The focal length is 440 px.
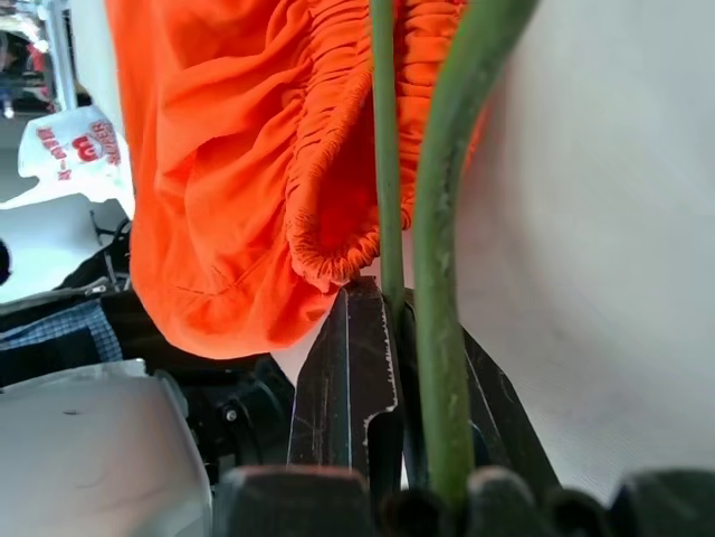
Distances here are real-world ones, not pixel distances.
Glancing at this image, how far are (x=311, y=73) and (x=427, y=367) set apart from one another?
0.278 ft

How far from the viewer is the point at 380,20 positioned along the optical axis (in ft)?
0.27

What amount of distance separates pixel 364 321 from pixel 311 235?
0.03m

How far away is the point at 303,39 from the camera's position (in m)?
0.12

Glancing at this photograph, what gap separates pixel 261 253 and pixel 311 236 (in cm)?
3.7

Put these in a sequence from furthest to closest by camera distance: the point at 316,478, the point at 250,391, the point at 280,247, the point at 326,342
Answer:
the point at 250,391 → the point at 280,247 → the point at 326,342 → the point at 316,478

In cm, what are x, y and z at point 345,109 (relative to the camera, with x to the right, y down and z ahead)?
(-0.1, -3.3, 9.4)

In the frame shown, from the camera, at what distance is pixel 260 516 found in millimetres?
44

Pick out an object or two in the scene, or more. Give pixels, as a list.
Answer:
- wire (447, 224)

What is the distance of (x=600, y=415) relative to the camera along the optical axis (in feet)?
0.32

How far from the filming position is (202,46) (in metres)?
0.14

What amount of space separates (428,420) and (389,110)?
5.3 cm

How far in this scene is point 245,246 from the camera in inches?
4.95

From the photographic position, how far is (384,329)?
70mm

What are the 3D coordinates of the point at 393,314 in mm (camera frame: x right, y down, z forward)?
(7, 8, 79)

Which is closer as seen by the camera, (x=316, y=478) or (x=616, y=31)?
(x=316, y=478)

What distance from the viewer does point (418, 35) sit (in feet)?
0.29

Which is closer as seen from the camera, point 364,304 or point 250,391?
point 364,304
